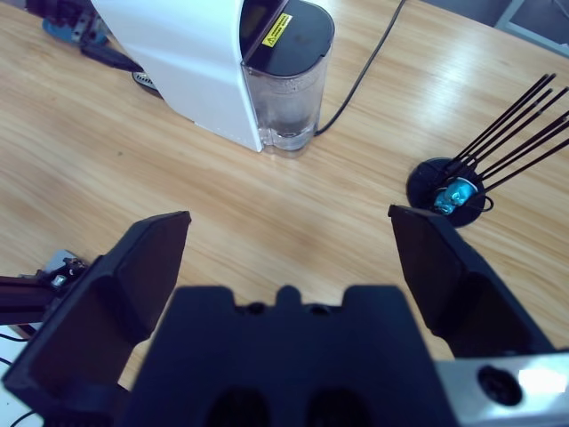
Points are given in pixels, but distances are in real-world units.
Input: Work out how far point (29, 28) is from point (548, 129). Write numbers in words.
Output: thirty-five inches
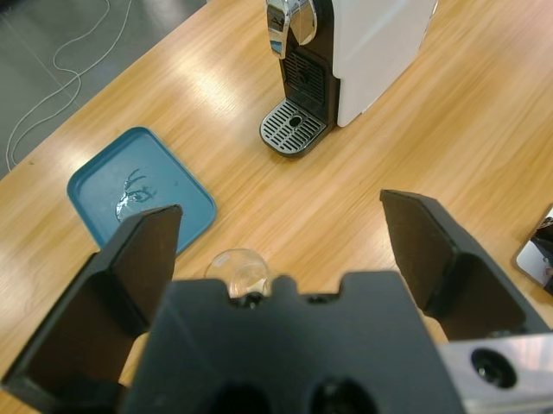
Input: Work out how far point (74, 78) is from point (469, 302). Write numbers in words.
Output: ninety-three inches
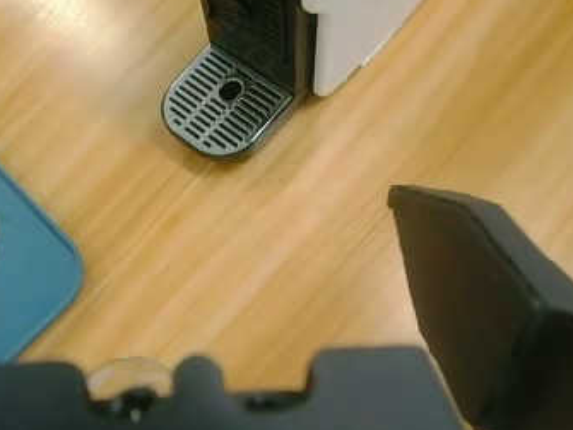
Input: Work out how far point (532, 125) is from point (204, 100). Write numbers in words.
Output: nine inches
